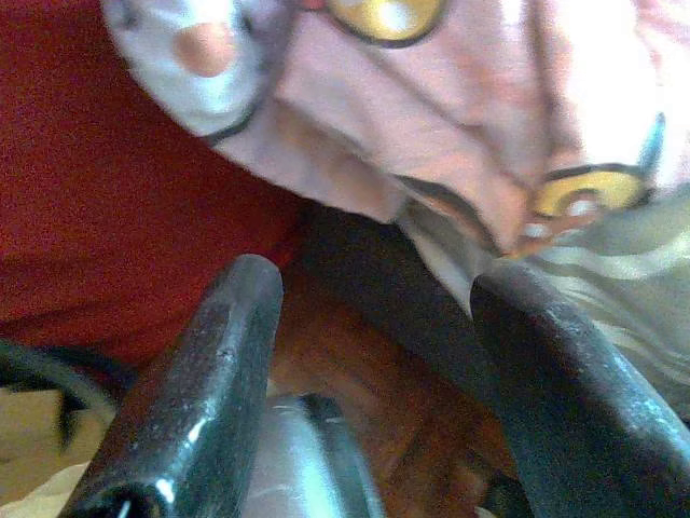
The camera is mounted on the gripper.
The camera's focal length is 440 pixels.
> Depth estimate for the point at (584, 106), please. Give it in centimeters.
Looks like 18.5 centimetres.
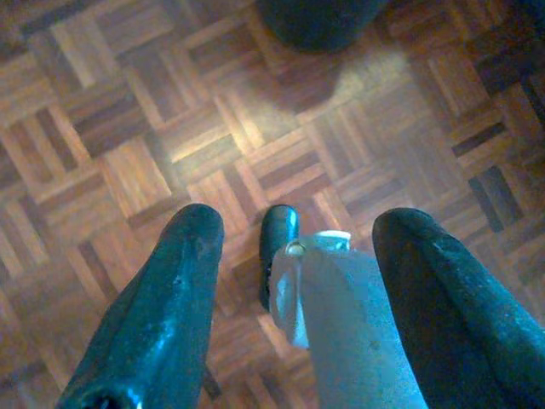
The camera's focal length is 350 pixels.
> Depth estimate for the wooden floor at pixel (103, 111), please. Give it in centimeters.
Looks like 64.0 centimetres.
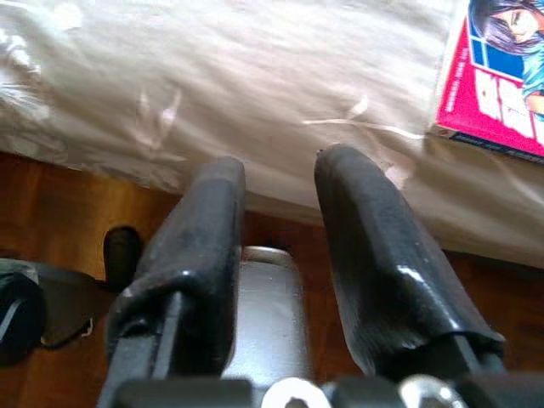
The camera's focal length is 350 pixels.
> Depth estimate for the point at (49, 290), please. Give it in centimeters.
Looks like 40.0 centimetres.
